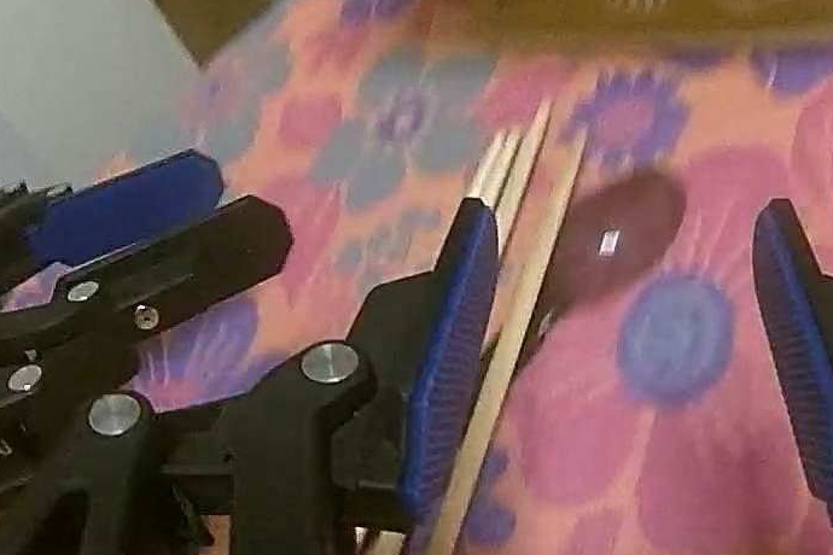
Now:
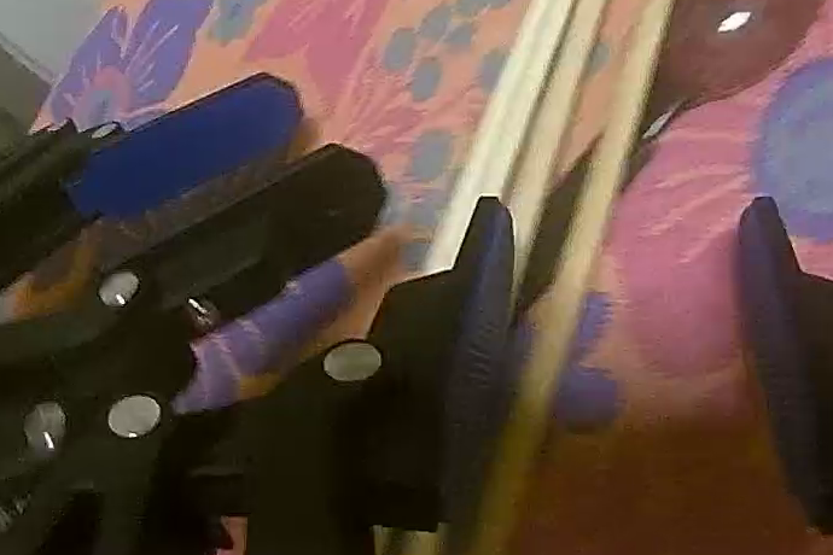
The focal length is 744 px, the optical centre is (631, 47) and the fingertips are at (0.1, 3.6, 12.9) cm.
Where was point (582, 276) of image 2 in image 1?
[485, 437]
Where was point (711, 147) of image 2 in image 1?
[586, 339]
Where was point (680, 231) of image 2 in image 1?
[564, 399]
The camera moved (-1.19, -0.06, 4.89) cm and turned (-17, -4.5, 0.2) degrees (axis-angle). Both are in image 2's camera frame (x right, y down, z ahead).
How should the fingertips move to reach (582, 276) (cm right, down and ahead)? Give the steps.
Same point in image 1: (485, 437)
Lens distortion: too large to triangulate
Depth ≈ 14.0 cm
Right of the camera ≈ -1.0 cm
Down from the camera ≈ 4.5 cm
Offset = (right, down, depth) − fingertips = (-1.0, 4.5, 14.0) − (0.1, 3.6, 12.9) = (-1.1, 0.9, 1.1) cm
Would the fingertips close on that exact spot? maybe
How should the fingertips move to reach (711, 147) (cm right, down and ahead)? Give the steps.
Same point in image 1: (586, 339)
Lens distortion: small
Corrected for the turn = (586, 339) rotated by (17, 4.5, -0.2) degrees = (647, 104)
Parallax in x = 647 − 711 = -64 px
Pixels from centre = 647 − 631 = 16 px
Depth = (focal length × move right − pixels from centre × move ahead) ÷ parallax = (744 × (-1.19) − 16 × 4.89) ÷ (-64) = (-885.36 − 78.24) ÷ (-64) = -963.6 ÷ (-64) = 15.1 cm
Right of the camera = (x − centre x) × depth ÷ focal length = (711 − 631) × 15.1 ÷ 744 = 1.6 cm
Down from the camera = (y − centre y) × depth ÷ focal length = (147 − 47) × 15.1 ÷ 744 = 2.0 cm
Offset = (right, down, depth) − fingertips = (1.6, 2.0, 15.1) − (0.1, 3.6, 12.9) = (1.5, -1.6, 2.2) cm
Would the fingertips close on that exact spot? no
